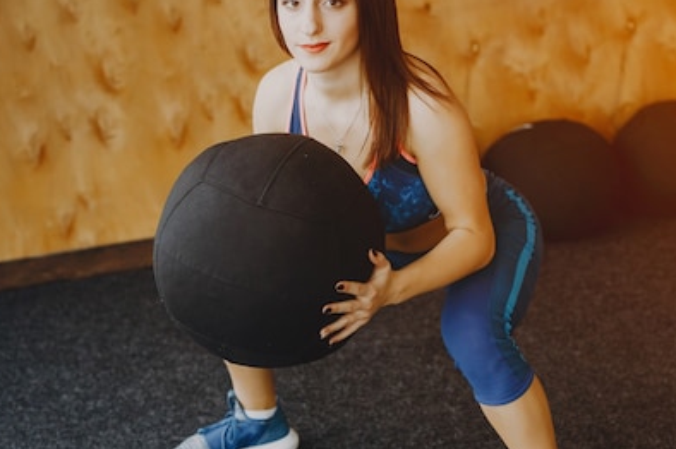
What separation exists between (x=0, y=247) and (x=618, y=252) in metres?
1.90

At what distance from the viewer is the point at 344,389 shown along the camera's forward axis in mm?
2673

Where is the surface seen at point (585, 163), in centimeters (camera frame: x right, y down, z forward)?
(75, -18, 328)

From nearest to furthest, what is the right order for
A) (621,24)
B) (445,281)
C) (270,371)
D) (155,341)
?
(445,281) < (270,371) < (155,341) < (621,24)

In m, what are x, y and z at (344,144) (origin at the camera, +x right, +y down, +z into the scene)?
(0.01, -0.14, 1.96)

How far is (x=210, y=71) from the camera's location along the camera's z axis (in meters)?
3.37

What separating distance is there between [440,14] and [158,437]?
165cm

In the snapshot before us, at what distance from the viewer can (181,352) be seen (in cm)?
294

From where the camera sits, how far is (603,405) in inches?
98.1

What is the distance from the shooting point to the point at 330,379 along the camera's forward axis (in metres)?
2.73

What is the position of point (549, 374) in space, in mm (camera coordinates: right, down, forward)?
(519, 368, 2646)

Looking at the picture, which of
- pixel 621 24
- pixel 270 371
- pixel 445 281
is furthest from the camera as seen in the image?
pixel 621 24

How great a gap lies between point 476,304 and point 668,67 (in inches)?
80.9

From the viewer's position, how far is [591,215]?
329 cm

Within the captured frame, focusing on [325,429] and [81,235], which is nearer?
[325,429]

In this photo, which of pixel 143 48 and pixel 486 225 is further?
pixel 143 48

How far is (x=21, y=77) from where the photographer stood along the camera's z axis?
3274mm

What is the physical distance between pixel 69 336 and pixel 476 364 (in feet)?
5.07

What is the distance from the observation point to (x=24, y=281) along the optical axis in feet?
11.3

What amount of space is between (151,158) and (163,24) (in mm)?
415

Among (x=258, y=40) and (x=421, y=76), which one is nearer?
(x=421, y=76)

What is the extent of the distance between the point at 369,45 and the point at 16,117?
1.76 metres

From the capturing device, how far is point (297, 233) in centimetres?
166
